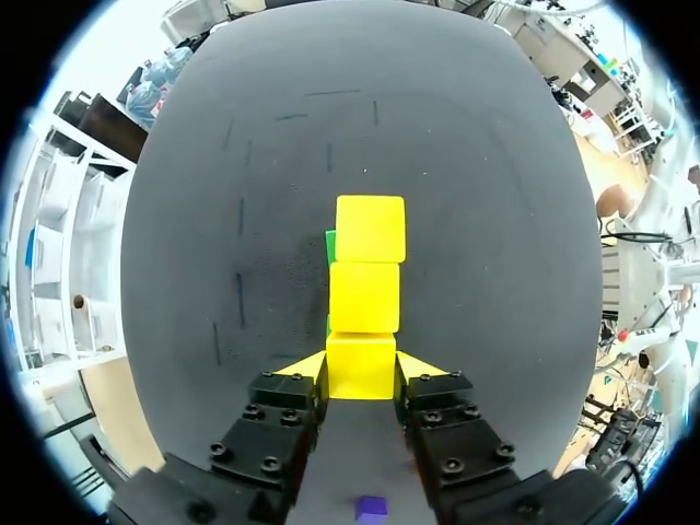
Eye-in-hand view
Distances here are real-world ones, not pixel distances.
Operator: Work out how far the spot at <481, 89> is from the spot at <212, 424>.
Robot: ~528 millimeters
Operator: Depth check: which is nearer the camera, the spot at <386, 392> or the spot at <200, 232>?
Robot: the spot at <386, 392>
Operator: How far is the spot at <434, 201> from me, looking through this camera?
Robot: ~192 millimeters
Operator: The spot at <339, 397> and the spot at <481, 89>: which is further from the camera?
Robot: the spot at <481, 89>
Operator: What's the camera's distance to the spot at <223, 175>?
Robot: ~191 millimeters
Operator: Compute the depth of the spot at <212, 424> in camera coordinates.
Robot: ~171 millimeters
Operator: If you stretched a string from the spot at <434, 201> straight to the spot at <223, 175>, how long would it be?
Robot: ~208 millimeters
